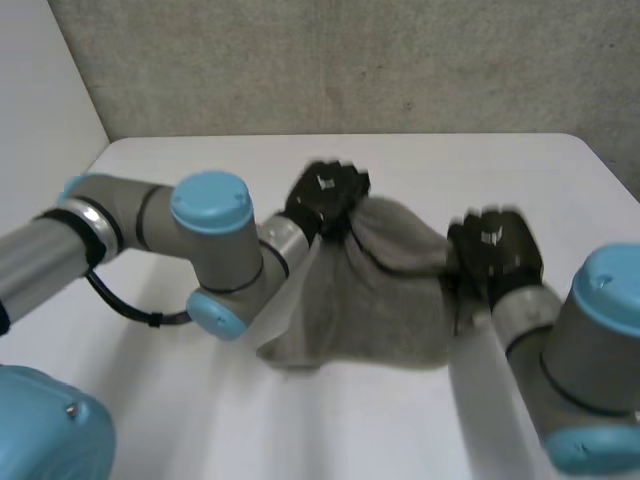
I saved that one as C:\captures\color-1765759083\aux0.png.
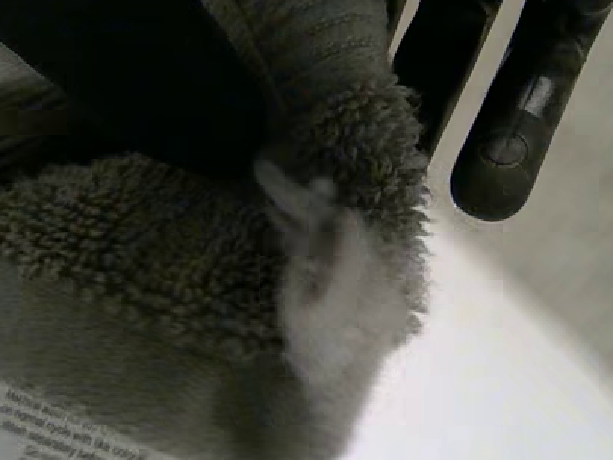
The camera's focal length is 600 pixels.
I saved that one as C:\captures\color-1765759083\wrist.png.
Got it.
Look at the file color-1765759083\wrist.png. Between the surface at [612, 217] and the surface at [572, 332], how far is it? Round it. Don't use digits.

Fourteen centimetres.

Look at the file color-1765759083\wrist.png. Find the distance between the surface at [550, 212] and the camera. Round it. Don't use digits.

Sixty-five centimetres.

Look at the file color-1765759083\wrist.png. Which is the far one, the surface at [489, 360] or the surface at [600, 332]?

The surface at [600, 332].

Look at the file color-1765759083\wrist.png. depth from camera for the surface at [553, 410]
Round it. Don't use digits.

Fifty centimetres.

